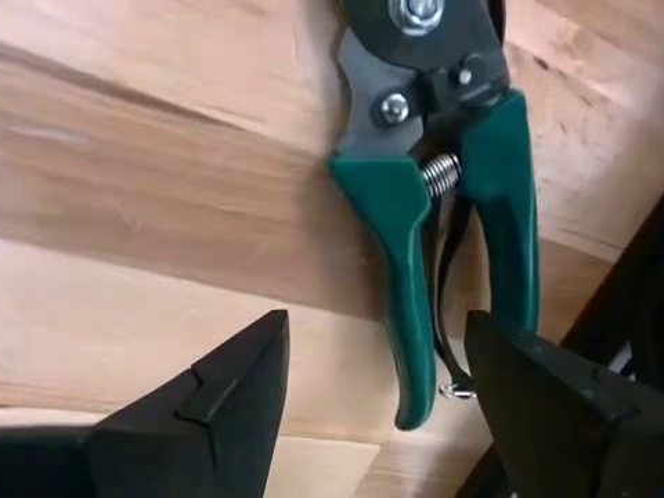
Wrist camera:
Left or right of the claw is the green-handled pruner @ x=497, y=181? -> right
How far is the green-handled pruner @ x=497, y=181 beyond where the jaws currently end, along the gripper axis, in centimeters? A rough figure will do. Digits only. -> 2
I'd like to know the vertical offset, gripper frame, from my fingers' line to the green-handled pruner @ x=497, y=181. Give it in centimeters. A rough figure will do. Digits only. Count down as positive. -> -3
